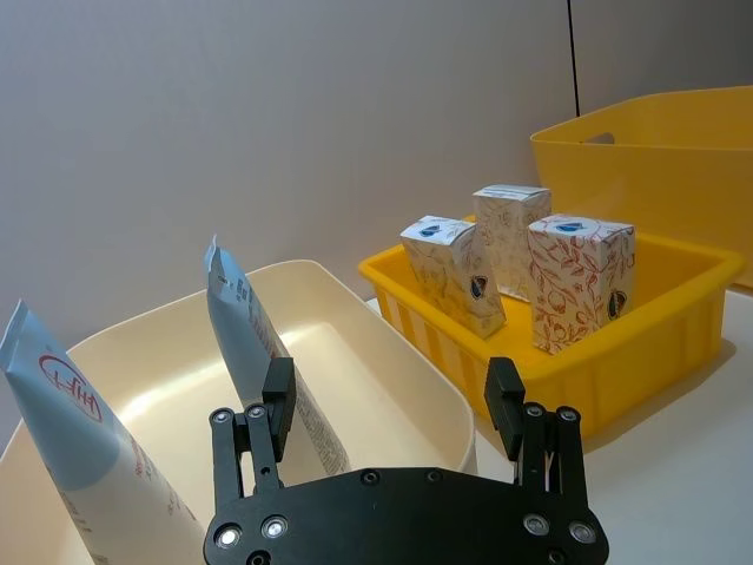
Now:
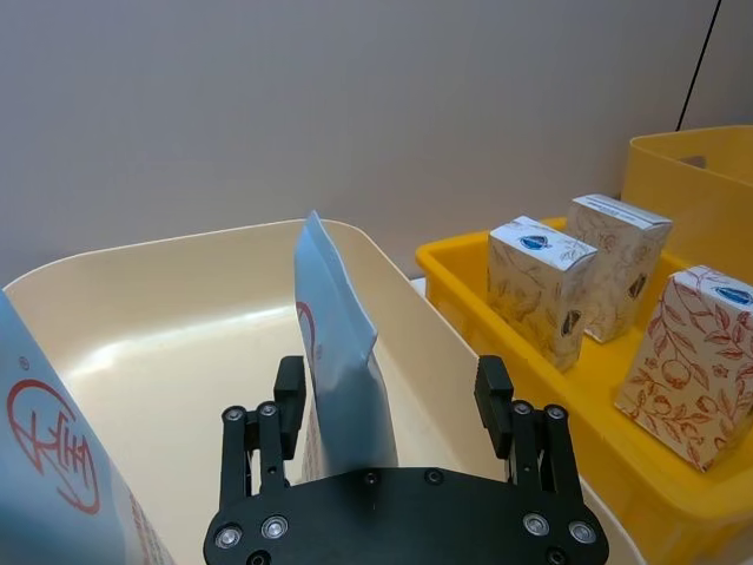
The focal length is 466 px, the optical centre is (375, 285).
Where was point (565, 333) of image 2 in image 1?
[477, 296]
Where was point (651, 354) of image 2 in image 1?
[538, 293]
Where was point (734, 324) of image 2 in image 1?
[571, 248]
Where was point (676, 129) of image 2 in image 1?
[577, 116]
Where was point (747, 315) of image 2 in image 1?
[574, 238]
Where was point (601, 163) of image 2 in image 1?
[518, 160]
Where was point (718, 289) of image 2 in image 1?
[558, 226]
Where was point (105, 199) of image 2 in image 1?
[119, 283]
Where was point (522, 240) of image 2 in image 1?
[421, 232]
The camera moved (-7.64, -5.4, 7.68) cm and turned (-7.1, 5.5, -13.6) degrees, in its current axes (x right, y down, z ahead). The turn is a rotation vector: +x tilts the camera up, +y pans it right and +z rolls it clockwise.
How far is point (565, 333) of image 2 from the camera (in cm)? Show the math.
In image 1: (477, 296)
Lens distortion: small
With the camera's turn undone = (477, 296) rotated by (7.1, -5.5, 13.6) degrees = (433, 257)
Shift in x = 433 − 565 = -132 px
Pixels from centre = 433 − 375 = 58 px
Depth = (focal length × move right − pixels from centre × move ahead) / shift = (466 × (-7.64) − 58 × 7.68) / (-132) = (-3560.24 − 445.44) / (-132) = -4005.68 / (-132) = 30.3 cm
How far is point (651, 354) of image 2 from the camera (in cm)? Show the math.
In image 1: (538, 293)
Lens distortion: small
With the camera's turn undone = (538, 293) rotated by (7.1, -5.5, 13.6) degrees = (490, 268)
Shift in x = 490 − 651 = -161 px
Pixels from centre = 490 − 375 = 115 px
Depth = (focal length × move right − pixels from centre × move ahead) / shift = (466 × (-7.64) − 115 × 7.68) / (-161) = (-3560.24 − 883.2) / (-161) = -4443.44 / (-161) = 27.6 cm
